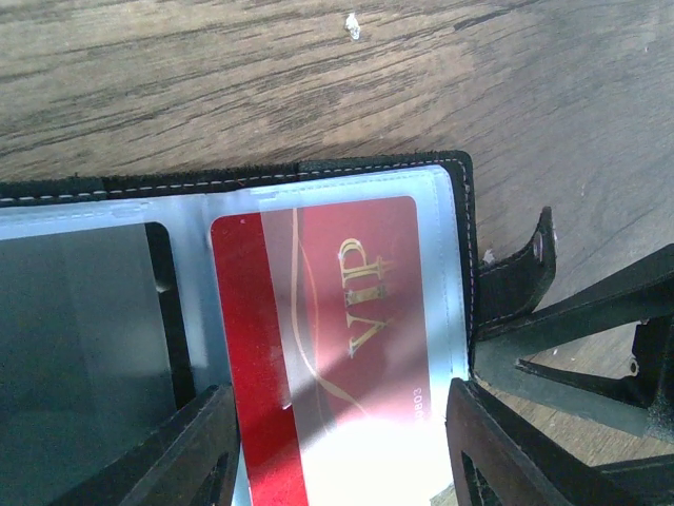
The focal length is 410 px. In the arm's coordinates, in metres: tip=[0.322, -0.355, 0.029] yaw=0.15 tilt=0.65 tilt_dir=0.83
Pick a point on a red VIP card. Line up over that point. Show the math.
Red VIP card: at (321, 290)
Spot straight below the gripper: (328, 396)
Offset right in the image: about -0.001 m
Offset up in the image: about 0.026 m
Image right, in the arm's axes = (cos(yaw), sin(yaw)) = (cos(0.15), sin(0.15)) = (0.989, 0.149)
Image up, in the arm's axes = (-sin(yaw), cos(yaw)) = (-0.149, 0.989)
Move = offset right * image right + offset up * image up = -0.001 * (0.989, 0.149) + 0.026 * (-0.149, 0.989) = (-0.005, 0.026) m
Target = tip + move = (0.322, -0.355) + (-0.005, 0.026) = (0.317, -0.329) m
Length of the move = sqrt((-0.005)^2 + 0.026^2) = 0.026 m
Already lined up (within 0.02 m)? 0.026 >= 0.02, so no
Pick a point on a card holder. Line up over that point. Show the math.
Card holder: at (176, 208)
Spot straight below the gripper: (328, 396)
Offset right in the image: about -0.034 m
Offset up in the image: about 0.046 m
Image right, in the arm's axes = (cos(yaw), sin(yaw)) = (cos(0.15), sin(0.15)) = (0.989, 0.149)
Image up, in the arm's axes = (-sin(yaw), cos(yaw)) = (-0.149, 0.989)
Move = offset right * image right + offset up * image up = -0.034 * (0.989, 0.149) + 0.046 * (-0.149, 0.989) = (-0.040, 0.040) m
Target = tip + move = (0.322, -0.355) + (-0.040, 0.040) = (0.282, -0.315) m
Length of the move = sqrt((-0.040)^2 + 0.040^2) = 0.057 m
Already lined up (within 0.02 m)? 0.057 >= 0.02, so no
